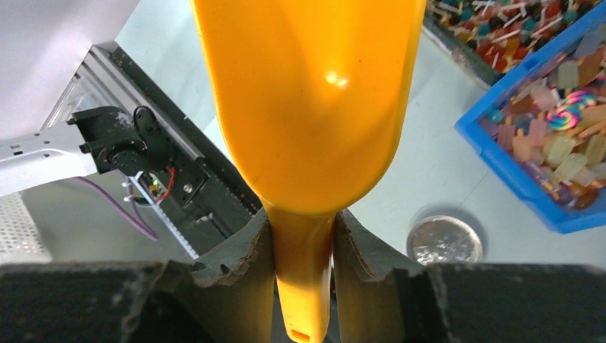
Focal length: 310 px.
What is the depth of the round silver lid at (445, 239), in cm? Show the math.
Actual span: about 8.3 cm
Edges: (407, 241), (478, 238)
Span in the image = sqrt((478 - 407)^2 + (241 - 238)^2) = 71 px
Depth = focal length * actual span / span in the image = 310 * 8.3 / 71 = 36.2 cm
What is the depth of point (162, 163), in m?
0.510
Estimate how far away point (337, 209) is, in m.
0.098
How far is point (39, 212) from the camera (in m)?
0.654
